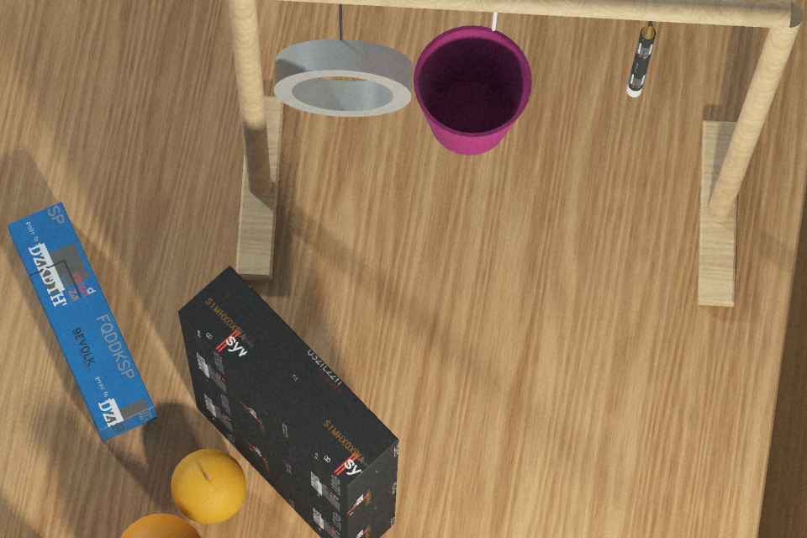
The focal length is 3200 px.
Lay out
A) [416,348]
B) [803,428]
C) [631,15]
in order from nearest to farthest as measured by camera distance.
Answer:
[631,15], [416,348], [803,428]

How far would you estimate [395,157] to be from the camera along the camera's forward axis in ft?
8.851

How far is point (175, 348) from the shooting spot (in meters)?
2.648

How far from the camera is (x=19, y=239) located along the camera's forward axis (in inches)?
103.60

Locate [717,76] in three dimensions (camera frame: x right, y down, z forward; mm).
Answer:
(267, -164, 2722)

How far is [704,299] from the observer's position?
265.4 centimetres

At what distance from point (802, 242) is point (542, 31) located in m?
0.995

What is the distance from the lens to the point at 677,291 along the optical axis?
2.668 metres

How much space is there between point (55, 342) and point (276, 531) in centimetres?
24.4

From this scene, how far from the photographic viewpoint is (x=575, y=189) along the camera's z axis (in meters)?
2.692

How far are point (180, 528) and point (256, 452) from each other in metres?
0.086

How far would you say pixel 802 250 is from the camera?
3650 millimetres

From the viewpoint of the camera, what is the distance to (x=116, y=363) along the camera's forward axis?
260.3cm

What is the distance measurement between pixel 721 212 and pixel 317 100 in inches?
16.27

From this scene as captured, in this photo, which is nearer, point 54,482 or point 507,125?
point 507,125

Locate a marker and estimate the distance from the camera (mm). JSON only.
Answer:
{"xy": [641, 60], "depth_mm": 2328}

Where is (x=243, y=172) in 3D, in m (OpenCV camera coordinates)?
(-0.134, -0.081, 2.681)
